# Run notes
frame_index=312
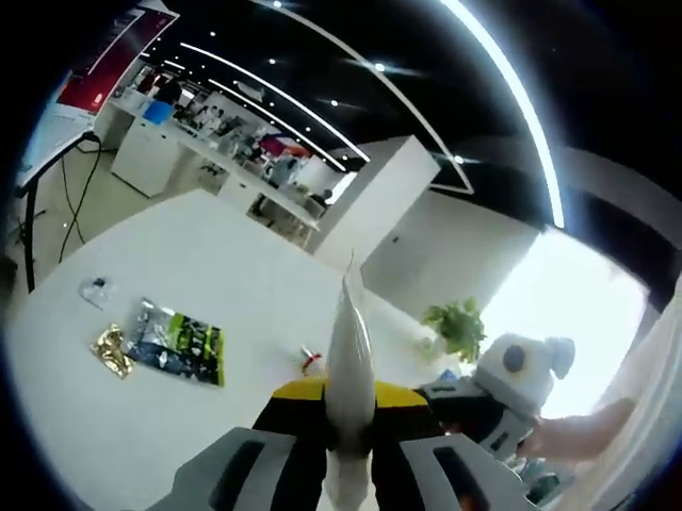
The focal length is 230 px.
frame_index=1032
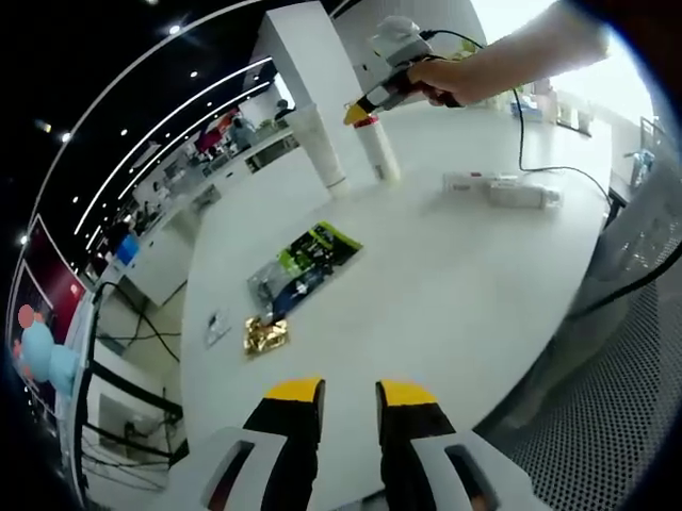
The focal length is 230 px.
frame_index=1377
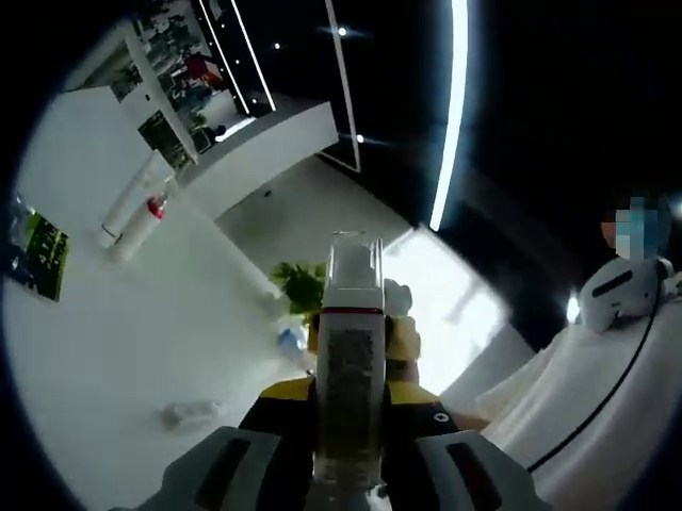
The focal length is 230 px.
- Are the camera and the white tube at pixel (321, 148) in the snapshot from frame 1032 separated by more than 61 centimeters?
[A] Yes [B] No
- B
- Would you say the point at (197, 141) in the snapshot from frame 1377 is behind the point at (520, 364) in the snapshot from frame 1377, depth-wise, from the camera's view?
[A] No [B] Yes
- B
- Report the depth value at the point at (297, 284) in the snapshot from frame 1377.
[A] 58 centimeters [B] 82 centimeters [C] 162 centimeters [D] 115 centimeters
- D
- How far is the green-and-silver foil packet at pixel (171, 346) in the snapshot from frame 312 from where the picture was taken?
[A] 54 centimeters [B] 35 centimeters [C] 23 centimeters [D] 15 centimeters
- C
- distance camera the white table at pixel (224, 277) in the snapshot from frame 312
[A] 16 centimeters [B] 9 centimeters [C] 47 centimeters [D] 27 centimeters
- C
